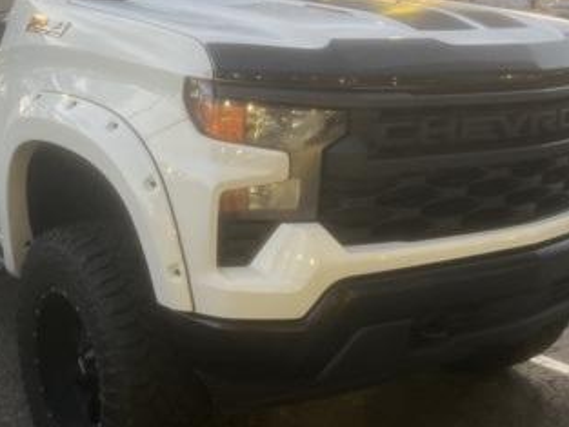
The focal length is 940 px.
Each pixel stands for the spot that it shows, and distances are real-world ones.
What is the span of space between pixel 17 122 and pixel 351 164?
3.96 feet

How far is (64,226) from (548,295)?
58.4 inches

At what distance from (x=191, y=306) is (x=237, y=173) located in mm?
359

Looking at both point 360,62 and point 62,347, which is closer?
point 360,62

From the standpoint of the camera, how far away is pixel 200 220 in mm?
2314

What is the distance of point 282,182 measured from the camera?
2327 millimetres

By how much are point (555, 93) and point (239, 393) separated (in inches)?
48.7

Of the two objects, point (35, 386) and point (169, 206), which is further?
point (35, 386)

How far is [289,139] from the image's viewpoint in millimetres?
2332

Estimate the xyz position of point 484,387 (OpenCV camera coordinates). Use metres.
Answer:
(0.81, 0.71, 3.90)

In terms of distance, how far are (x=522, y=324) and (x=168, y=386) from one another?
1.04 meters

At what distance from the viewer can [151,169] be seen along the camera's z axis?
2.41 meters

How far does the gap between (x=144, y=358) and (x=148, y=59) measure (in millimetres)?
807

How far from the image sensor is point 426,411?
3664mm

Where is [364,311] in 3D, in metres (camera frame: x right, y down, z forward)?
(0.20, 0.25, 2.37)

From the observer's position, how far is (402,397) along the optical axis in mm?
3782

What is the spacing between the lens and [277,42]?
2.38 m

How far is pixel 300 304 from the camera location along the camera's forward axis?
7.58 feet

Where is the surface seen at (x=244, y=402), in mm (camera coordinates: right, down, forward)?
(-108, 507, 2516)

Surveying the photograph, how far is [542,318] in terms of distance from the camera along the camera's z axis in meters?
2.85

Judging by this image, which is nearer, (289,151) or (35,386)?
(289,151)
